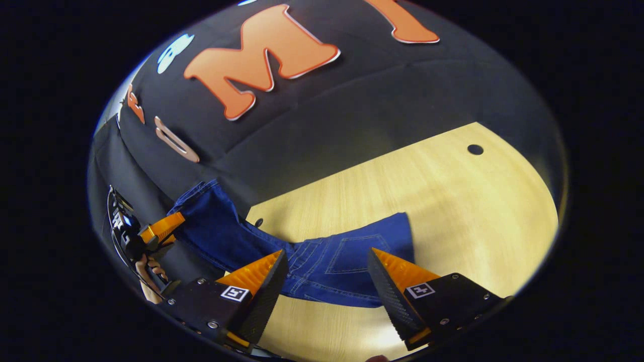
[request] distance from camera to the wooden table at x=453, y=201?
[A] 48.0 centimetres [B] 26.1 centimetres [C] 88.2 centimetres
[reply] [B] 26.1 centimetres
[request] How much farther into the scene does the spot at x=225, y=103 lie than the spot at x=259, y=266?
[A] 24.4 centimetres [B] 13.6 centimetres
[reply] [A] 24.4 centimetres
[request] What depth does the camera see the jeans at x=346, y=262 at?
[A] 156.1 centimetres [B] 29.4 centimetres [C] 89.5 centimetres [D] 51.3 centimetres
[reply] [B] 29.4 centimetres
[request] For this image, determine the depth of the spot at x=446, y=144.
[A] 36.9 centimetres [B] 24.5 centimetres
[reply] [A] 36.9 centimetres
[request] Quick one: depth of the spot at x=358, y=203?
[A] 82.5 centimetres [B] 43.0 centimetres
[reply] [B] 43.0 centimetres
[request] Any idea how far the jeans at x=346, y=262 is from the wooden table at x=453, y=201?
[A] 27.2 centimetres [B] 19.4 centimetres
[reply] [A] 27.2 centimetres
